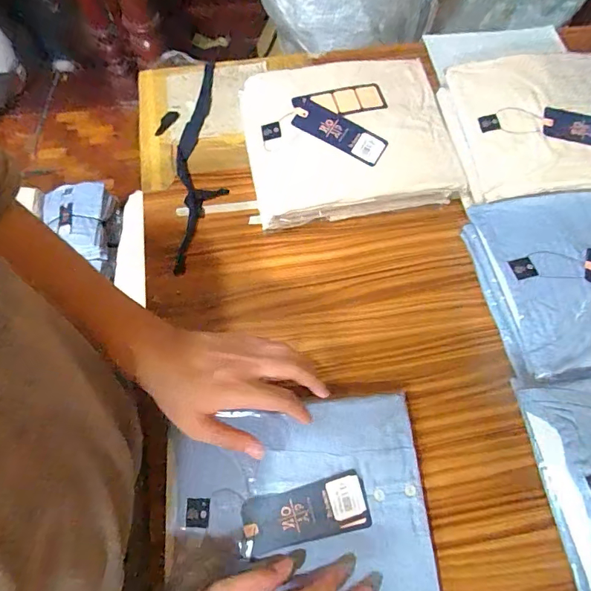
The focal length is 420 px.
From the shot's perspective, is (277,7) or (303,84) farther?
(277,7)

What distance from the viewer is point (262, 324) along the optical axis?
1.641 ft

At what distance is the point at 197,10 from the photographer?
67.52 inches

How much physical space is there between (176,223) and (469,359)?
400mm

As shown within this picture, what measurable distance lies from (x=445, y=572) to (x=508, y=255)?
1.089 ft

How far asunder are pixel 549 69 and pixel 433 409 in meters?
0.459

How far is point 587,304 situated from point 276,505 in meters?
0.371

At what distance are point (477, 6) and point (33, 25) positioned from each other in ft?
5.303

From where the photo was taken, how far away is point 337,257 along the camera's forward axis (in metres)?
0.533

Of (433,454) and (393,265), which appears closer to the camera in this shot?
(433,454)

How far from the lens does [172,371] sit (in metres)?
0.374

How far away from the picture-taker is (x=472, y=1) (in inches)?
44.68

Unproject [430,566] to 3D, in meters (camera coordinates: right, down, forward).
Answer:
(0.127, 0.254, 0.393)

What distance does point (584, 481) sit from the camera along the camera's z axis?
0.381 metres

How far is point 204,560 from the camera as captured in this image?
0.396 metres

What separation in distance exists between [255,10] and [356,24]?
580 mm

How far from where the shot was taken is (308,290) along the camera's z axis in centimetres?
51.9

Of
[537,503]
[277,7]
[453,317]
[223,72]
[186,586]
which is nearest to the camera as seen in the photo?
[186,586]

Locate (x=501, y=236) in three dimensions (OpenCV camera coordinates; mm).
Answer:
(236, -68, 482)

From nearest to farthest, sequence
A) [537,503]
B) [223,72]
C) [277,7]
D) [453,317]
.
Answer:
[537,503] → [453,317] → [223,72] → [277,7]

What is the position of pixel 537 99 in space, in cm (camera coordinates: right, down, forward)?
(29.8, -24.2, 51.9)

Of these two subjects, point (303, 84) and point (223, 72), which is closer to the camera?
point (303, 84)

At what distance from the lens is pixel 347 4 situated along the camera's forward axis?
118.5 cm
